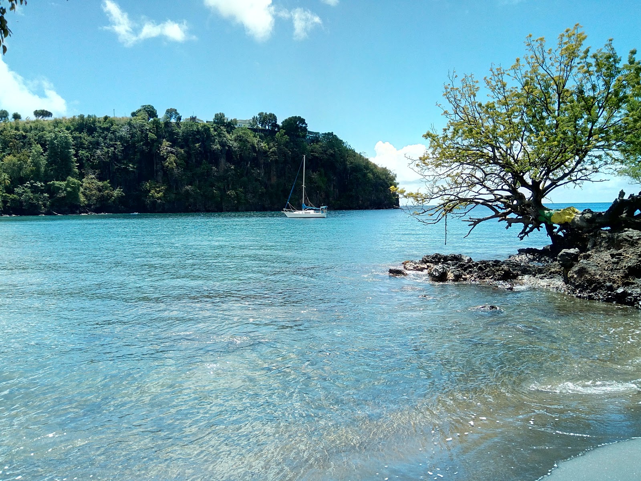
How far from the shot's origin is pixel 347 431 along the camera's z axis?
5.12 m

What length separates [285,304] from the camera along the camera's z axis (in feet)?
39.8

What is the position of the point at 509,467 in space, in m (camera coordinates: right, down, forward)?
(1.99, 2.40, 4.25)

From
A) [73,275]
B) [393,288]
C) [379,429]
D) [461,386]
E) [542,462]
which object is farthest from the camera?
[73,275]

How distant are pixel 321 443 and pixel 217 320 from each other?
19.8 feet

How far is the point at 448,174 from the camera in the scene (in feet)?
61.7

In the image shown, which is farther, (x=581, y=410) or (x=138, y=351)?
(x=138, y=351)

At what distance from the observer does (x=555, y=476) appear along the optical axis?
160 inches

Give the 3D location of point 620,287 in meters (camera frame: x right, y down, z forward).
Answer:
(8.59, 1.34, 11.54)

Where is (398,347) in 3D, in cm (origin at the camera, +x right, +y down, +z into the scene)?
(157, 216, 814)

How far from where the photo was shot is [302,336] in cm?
898

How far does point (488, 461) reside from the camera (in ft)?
14.4

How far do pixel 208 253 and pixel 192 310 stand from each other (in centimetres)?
1491

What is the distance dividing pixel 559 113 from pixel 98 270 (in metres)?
21.6

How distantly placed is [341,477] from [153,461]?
2.13 metres

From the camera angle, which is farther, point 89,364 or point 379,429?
point 89,364

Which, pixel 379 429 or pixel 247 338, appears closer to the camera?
pixel 379 429

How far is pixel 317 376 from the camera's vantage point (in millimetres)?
6805

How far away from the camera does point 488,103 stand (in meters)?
17.9

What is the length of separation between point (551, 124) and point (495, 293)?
852 cm

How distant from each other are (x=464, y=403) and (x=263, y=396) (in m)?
2.96

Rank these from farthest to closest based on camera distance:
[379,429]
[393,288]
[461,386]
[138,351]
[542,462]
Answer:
[393,288], [138,351], [461,386], [379,429], [542,462]

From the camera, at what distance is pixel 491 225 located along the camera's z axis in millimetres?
65562
